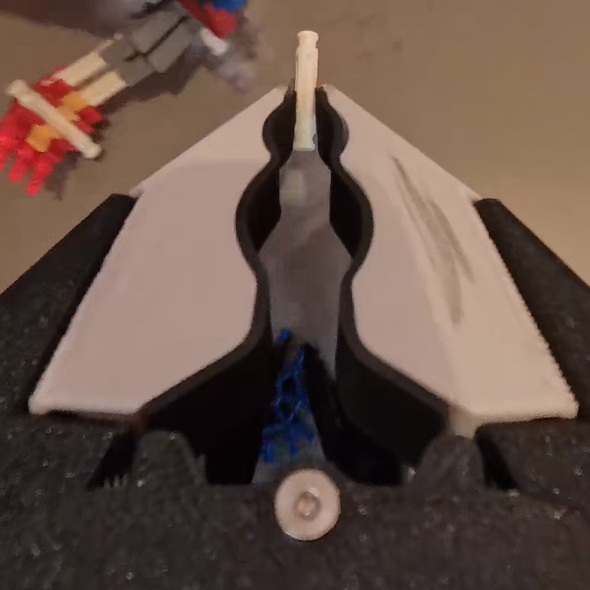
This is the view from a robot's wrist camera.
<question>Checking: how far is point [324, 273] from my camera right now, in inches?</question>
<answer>7.2</answer>
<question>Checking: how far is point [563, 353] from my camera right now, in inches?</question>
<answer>2.9</answer>
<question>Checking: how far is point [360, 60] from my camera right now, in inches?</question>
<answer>7.2</answer>
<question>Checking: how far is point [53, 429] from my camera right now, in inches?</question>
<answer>2.7</answer>
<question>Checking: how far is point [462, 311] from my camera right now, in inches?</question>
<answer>3.1</answer>
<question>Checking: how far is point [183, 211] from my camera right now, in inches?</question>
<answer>3.6</answer>
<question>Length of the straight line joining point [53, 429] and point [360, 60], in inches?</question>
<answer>6.3</answer>
